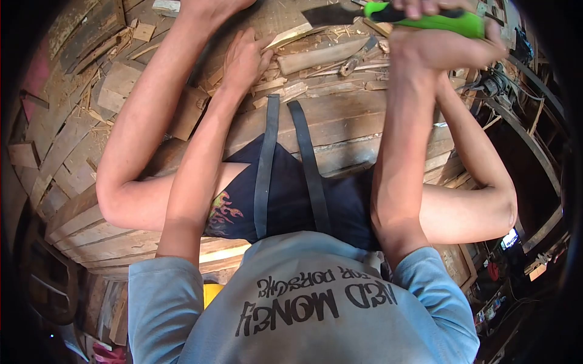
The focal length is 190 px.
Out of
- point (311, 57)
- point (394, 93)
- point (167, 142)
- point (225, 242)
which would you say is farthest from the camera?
point (225, 242)

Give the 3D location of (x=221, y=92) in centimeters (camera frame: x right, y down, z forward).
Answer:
(-10.9, -15.4, 26.3)

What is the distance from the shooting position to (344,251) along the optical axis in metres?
0.29

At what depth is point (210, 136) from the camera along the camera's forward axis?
260mm

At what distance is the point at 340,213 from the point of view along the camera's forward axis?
0.33 m

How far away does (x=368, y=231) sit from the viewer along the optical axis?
32.2 centimetres

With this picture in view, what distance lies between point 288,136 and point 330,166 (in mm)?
148

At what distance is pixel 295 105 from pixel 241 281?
0.34 metres

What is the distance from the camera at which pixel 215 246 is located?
23.93 inches

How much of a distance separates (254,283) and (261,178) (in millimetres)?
187

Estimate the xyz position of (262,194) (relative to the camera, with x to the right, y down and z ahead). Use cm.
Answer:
(-4.6, 1.5, 31.9)

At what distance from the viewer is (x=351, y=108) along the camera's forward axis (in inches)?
14.42

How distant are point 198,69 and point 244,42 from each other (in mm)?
127

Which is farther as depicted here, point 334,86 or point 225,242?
point 225,242

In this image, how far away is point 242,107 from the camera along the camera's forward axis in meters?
0.40

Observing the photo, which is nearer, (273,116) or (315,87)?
(273,116)

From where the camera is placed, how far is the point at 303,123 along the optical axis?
1.118 feet

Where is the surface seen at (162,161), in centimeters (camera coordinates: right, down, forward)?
(-27.6, -5.3, 33.7)

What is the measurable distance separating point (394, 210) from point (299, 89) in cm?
33.0

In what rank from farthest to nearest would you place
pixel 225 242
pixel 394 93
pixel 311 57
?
pixel 225 242 > pixel 311 57 > pixel 394 93

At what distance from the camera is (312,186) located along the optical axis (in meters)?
0.31

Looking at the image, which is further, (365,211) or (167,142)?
(167,142)

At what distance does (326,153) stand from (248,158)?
17.6 centimetres
